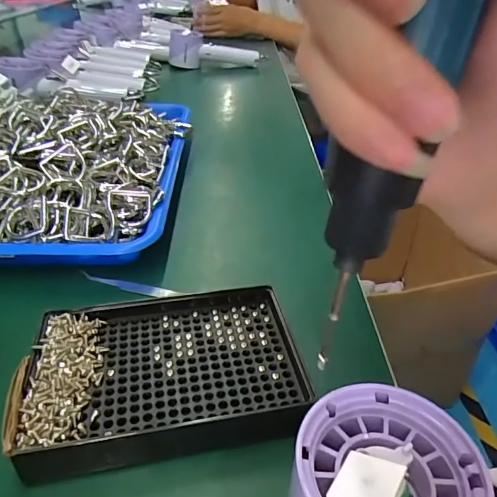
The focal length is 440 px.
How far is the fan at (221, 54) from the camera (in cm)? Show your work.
Opposite edges: (168, 46), (262, 57)
True size ≈ 18.2 cm
Size in the image = √((262 - 168)² + (57 - 46)²) = 95 px
Depth = focal length × true size / size in the image = 440 × 18.2 / 95 = 84.3 cm
